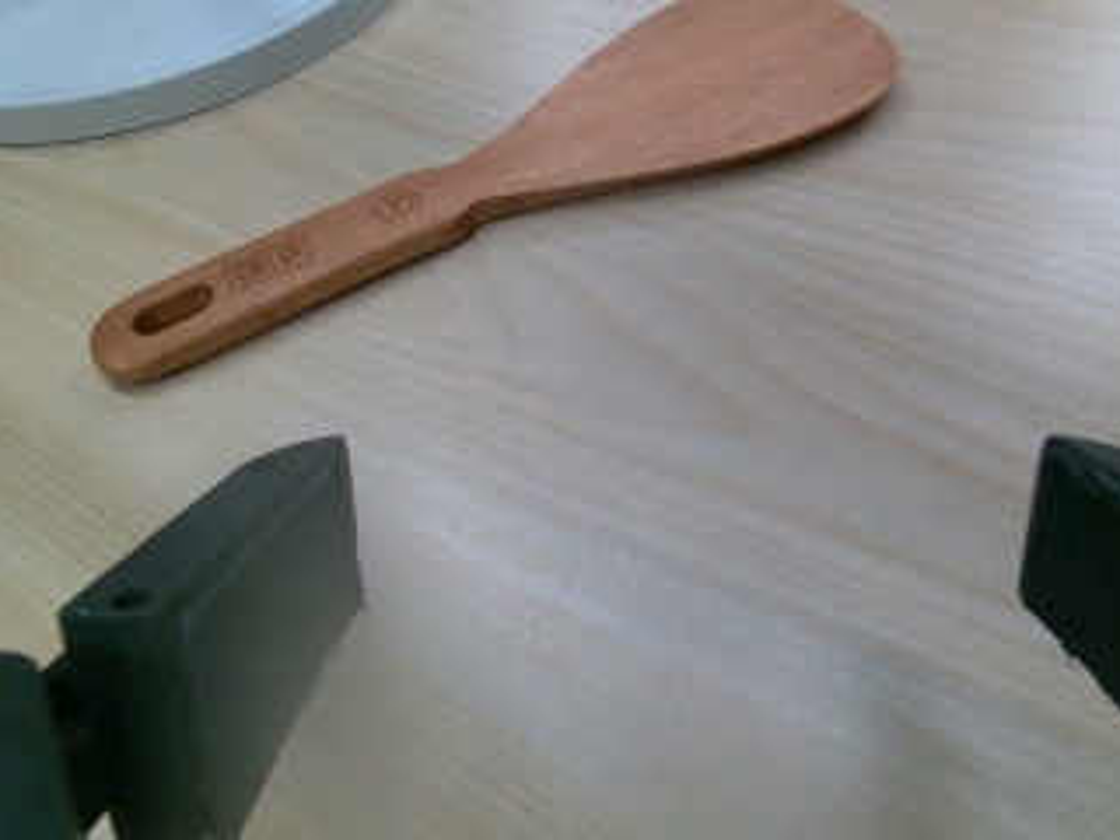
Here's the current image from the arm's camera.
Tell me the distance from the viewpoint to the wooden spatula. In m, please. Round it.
The depth is 0.21 m.

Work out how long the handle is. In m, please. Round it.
That's around 0.09 m.

